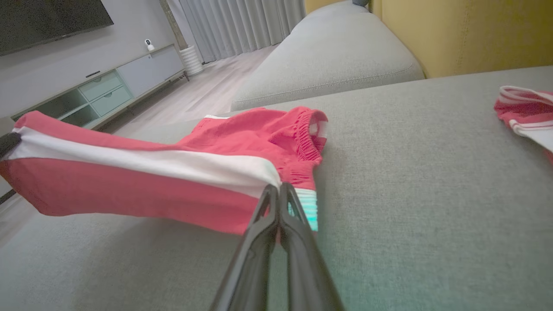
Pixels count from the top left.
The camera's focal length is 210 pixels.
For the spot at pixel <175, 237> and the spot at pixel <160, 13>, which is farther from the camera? The spot at pixel <160, 13> is farther.
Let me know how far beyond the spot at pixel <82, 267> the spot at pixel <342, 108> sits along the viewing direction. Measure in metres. Just about 0.085 meters.
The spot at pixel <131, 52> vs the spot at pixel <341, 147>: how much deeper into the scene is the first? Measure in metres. Approximately 2.304 meters.
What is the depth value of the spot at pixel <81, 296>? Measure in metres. Looks like 0.212 meters.
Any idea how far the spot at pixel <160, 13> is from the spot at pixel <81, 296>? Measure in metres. Just about 3.909 meters.
